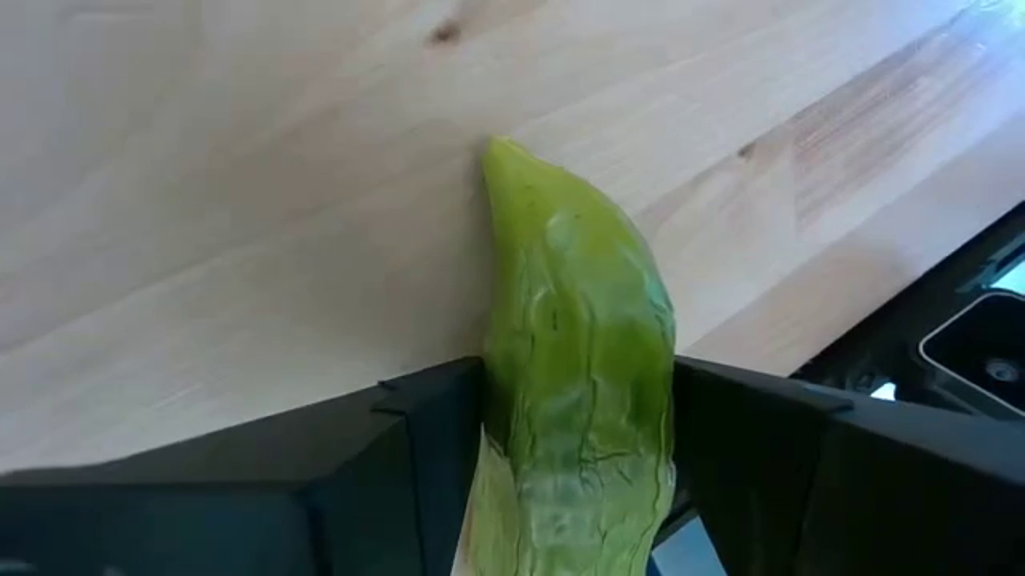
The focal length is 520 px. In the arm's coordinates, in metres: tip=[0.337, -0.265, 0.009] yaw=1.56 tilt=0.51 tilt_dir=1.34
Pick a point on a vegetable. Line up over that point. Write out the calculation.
Vegetable: at (569, 352)
Where the gripper would land: (564, 384)
Error right in the picture ≈ -0.009 m
Error up in the picture ≈ 0.019 m
Picture right, in the arm's axes = (cos(yaw), sin(yaw)) = (cos(1.56), sin(1.56)) = (0.011, 1.000)
Picture up, in the arm's axes = (-sin(yaw), cos(yaw)) = (-1.000, 0.011)
Move = error right · picture right + error up · picture up = -0.009 · (0.011, 1.000) + 0.019 · (-1.000, 0.011) = (-0.019, -0.009) m
Target = tip + move = (0.337, -0.265) + (-0.019, -0.009) = (0.318, -0.274) m
Distance to move = √((-0.019)² + (-0.009)²) = 0.021 m
Lined up to begin with (within 0.02 m)? 0.021 ≥ 0.02, so no
